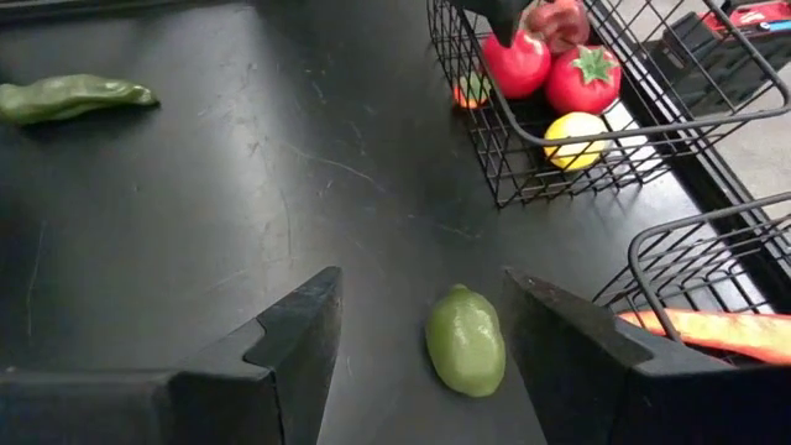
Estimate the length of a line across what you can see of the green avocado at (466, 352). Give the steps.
True span ≈ 7.5 cm
Edges: (451, 288), (478, 397)
Span in the image = √((478 − 451)² + (397 − 288)²) = 112 px
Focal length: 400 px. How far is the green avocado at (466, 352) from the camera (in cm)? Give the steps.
Distance = focal length × true span ÷ span in the image = 400 × 7.5 ÷ 112 = 26.8 cm
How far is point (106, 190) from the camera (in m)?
0.354
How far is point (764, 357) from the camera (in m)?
0.292
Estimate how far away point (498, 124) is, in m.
0.421
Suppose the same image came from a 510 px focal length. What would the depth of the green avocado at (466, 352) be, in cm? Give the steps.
Distance = focal length × true span ÷ span in the image = 510 × 7.5 ÷ 112 = 34.2 cm
